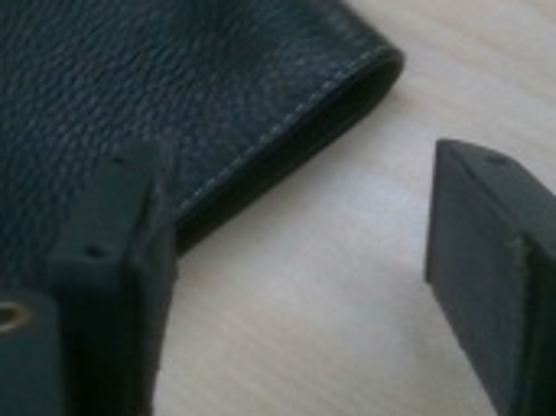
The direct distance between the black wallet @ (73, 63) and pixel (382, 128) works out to 2.8 inches.
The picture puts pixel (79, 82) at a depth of 6.1 inches.
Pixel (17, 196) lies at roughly 5.8 inches from the camera.
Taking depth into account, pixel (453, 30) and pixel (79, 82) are 3.3 inches apart.
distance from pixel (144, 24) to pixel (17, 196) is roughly 1.9 inches
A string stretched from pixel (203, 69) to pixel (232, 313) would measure 2.0 inches.
